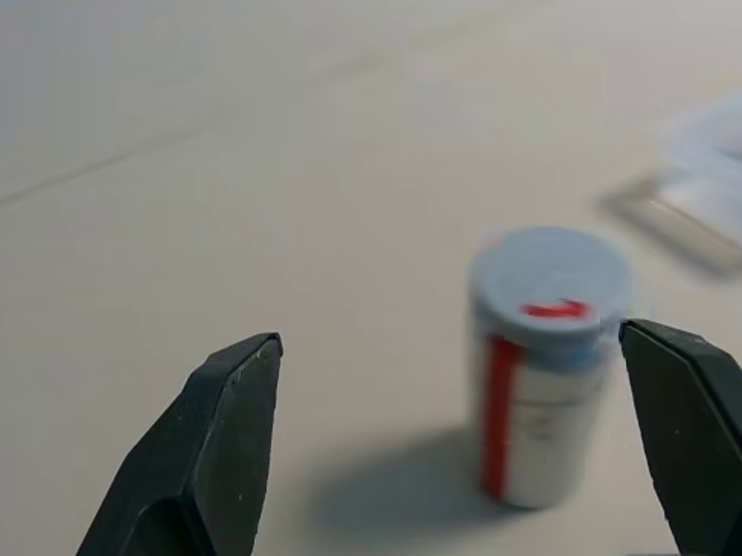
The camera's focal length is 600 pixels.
How broad is the grey cap @ (x=550, y=285)? Report lengths in millimetres.
approximately 48mm
I'd like the distance from the camera to the grey cap @ (x=550, y=285). Report lengths in millimetres.
approximately 179mm
